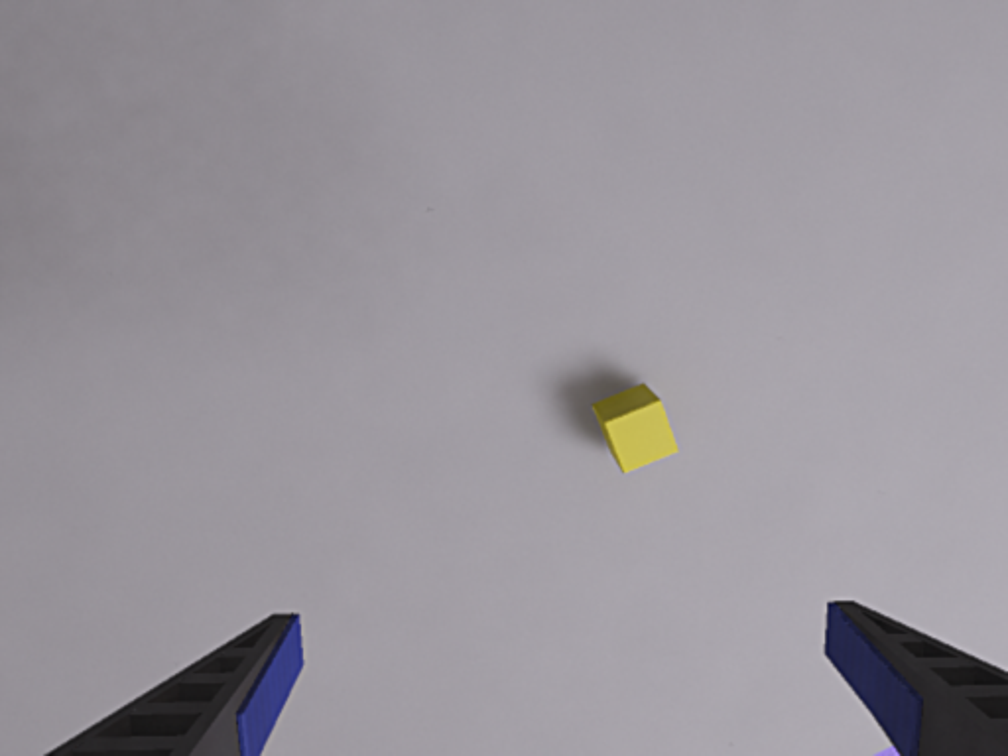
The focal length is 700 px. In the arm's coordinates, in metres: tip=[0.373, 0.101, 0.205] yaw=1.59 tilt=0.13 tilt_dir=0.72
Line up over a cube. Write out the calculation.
Cube: at (634, 428)
Going straight down, the gripper lands at: (504, 416)
Gap right in the image ≈ 0.045 m
Gap up in the image ≈ 0.001 m
Image right, in the arm's axes = (cos(yaw), sin(yaw)) = (cos(1.59), sin(1.59)) = (-0.019, 1.000)
Image up, in the arm's axes = (-sin(yaw), cos(yaw)) = (-1.000, -0.019)
Move = gap right × image right + gap up × image up = 0.045 × (-0.019, 1.000) + 0.001 × (-1.000, -0.019) = (-0.002, 0.045) m
Target = tip + move = (0.373, 0.101) + (-0.002, 0.045) = (0.371, 0.146) m
Length of the move = √((-0.002)² + 0.045²) = 0.045 m
Lined up before the move (within 0.02 m)? 0.045 ≥ 0.02, so no
